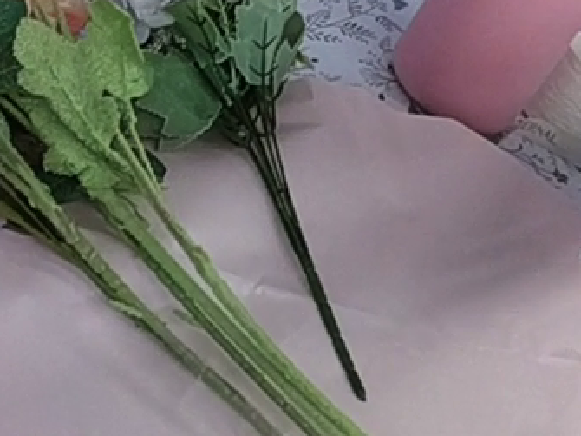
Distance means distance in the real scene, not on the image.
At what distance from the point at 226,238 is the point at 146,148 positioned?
7.3cm

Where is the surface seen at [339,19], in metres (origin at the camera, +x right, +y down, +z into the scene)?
(0.043, -0.181, 0.518)

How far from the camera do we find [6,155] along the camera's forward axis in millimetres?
243

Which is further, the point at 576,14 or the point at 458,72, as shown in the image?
the point at 458,72

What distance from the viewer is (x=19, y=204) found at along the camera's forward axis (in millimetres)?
258

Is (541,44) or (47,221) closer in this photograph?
(47,221)

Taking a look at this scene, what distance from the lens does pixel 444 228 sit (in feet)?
1.279

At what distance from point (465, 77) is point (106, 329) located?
0.316 meters

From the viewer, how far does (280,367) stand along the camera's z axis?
0.845ft

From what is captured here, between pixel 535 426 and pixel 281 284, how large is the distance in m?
0.171

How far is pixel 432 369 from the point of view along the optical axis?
0.315 metres

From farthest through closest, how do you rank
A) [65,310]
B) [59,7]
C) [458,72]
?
[458,72]
[59,7]
[65,310]

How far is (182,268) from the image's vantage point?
0.887ft

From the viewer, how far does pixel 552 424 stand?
0.315 meters

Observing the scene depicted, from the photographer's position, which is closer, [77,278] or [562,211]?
[77,278]

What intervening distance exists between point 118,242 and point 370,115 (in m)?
0.208

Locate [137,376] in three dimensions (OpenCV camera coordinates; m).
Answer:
(-0.069, 0.071, 0.254)

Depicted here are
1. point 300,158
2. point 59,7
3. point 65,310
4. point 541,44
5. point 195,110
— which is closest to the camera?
point 65,310

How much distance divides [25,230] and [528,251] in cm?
33.1

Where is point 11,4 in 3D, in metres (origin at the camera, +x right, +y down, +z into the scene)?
(-0.139, -0.102, 0.255)

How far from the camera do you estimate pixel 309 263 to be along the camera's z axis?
0.315 m

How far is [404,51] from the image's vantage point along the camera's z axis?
46.3cm

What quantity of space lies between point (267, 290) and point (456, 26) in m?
0.251
